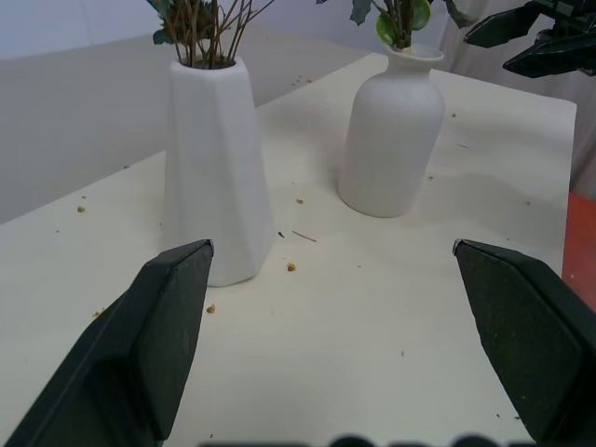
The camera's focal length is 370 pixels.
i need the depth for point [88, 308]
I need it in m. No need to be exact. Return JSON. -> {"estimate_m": 0.24}
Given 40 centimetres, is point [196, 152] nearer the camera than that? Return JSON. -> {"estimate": true}
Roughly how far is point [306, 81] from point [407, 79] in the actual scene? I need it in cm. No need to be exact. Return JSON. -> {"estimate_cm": 37}
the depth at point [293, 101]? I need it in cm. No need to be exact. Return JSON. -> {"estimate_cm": 54}
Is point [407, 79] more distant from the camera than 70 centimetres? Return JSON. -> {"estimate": false}
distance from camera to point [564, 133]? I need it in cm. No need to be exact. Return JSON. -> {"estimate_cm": 53}
